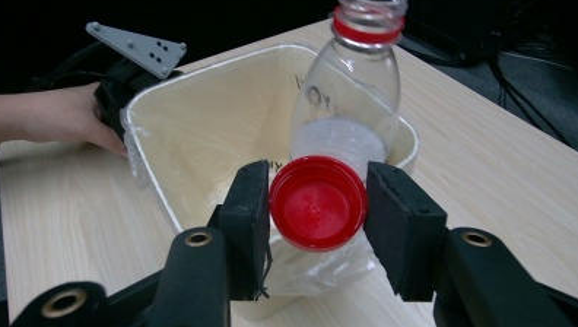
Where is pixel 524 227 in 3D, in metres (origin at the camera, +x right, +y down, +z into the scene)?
(0.240, 0.065, 0.319)

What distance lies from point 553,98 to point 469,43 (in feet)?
1.47

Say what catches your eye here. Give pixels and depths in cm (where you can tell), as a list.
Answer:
- cream plastic bin (200,114): 27.1 cm
- red bottle cap (317,202)
- uncapped clear bottle (351,99)

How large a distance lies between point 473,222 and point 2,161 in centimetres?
53.8

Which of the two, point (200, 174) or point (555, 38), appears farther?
point (555, 38)

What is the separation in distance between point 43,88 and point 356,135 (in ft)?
1.12

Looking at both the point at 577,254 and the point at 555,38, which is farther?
the point at 555,38

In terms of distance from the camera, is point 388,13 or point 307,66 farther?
point 307,66

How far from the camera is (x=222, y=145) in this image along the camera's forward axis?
0.31 m

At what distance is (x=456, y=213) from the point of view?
0.33m

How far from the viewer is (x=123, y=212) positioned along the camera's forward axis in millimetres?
331

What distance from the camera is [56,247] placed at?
1.005ft

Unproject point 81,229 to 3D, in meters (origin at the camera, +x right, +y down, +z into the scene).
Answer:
(-0.210, 0.067, 0.319)

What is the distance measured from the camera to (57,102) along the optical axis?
31.5 cm

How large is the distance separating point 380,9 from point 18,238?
0.38m

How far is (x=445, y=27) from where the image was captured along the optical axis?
4.950 feet

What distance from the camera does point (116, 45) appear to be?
0.902 ft

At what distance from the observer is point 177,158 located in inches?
10.88
